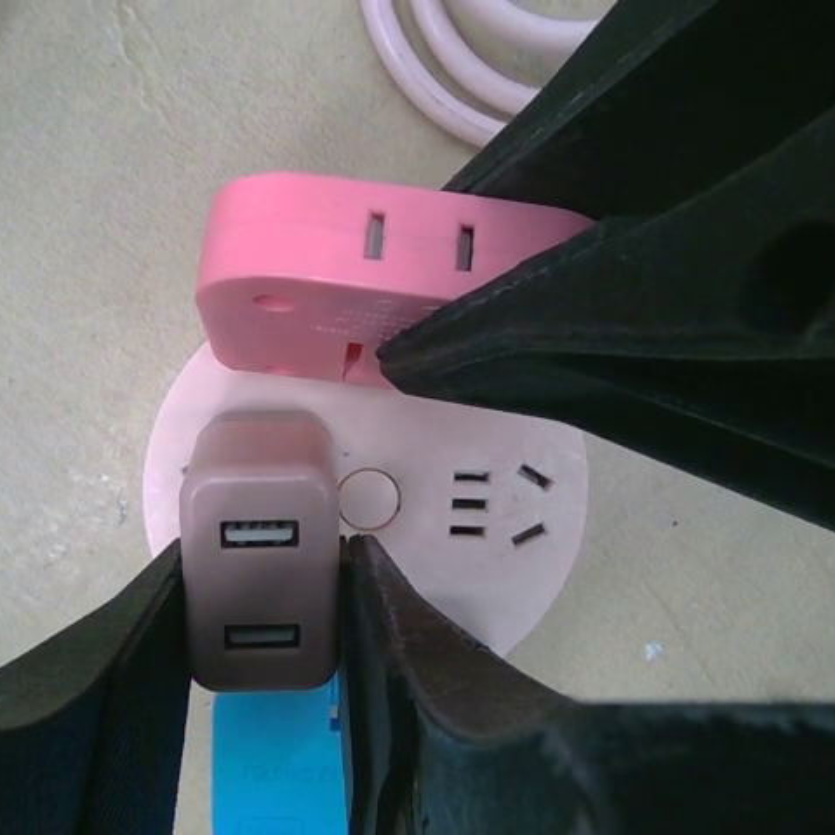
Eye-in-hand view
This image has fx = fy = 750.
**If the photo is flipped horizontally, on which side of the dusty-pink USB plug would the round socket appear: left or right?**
left

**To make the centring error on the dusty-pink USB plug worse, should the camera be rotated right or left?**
right

